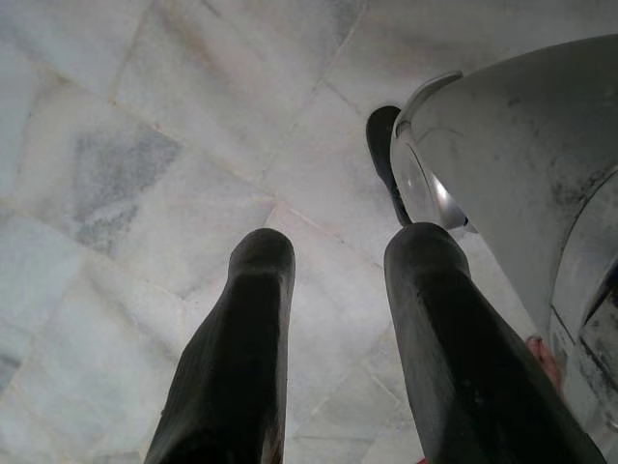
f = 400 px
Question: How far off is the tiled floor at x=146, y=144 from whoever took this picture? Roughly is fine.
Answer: 593 millimetres

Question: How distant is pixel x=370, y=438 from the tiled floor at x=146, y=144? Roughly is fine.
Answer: 607 millimetres

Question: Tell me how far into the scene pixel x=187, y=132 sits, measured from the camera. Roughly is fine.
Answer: 582 millimetres

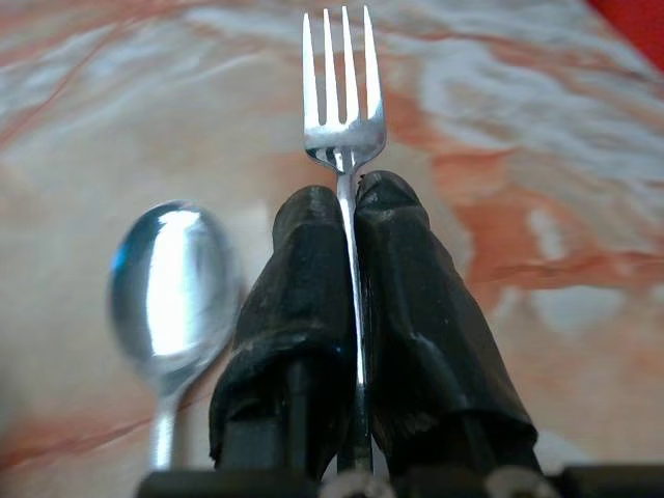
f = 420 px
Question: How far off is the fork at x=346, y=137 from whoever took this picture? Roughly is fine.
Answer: 117 millimetres

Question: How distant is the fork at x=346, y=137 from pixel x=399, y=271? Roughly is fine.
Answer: 63 millimetres

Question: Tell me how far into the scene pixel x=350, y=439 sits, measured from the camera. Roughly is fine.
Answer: 67 millimetres

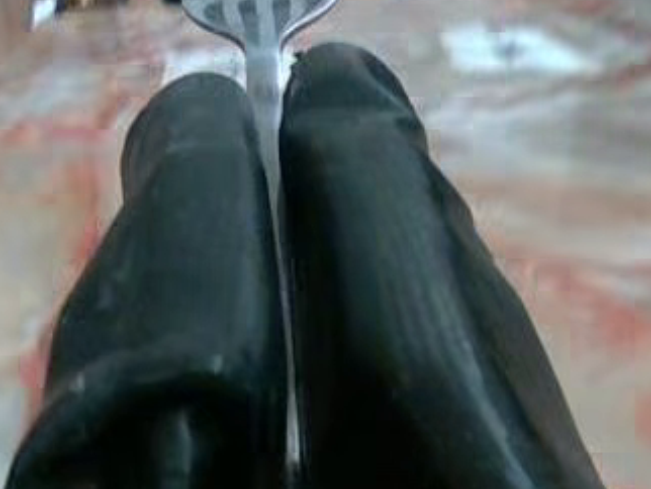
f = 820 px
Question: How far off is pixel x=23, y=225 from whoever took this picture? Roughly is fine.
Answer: 383 millimetres

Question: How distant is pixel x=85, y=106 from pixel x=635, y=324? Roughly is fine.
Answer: 389 millimetres

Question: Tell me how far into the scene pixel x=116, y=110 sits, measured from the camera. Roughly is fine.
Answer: 536 millimetres

